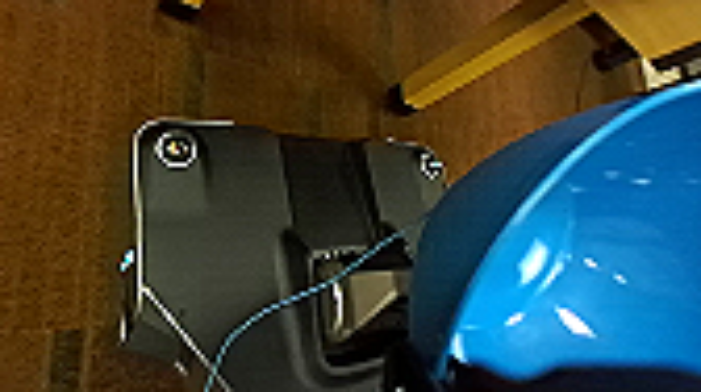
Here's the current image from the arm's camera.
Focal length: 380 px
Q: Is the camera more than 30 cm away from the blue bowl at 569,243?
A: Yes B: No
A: B
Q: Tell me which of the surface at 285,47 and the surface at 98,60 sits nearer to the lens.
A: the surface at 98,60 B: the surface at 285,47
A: A
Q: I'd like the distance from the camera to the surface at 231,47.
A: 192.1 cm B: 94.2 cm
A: B
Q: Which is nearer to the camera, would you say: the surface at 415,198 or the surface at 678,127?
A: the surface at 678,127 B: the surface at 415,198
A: A
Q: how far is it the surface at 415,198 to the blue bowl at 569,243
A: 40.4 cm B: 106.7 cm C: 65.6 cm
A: C
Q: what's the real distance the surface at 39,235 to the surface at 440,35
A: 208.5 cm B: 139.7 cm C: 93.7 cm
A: B
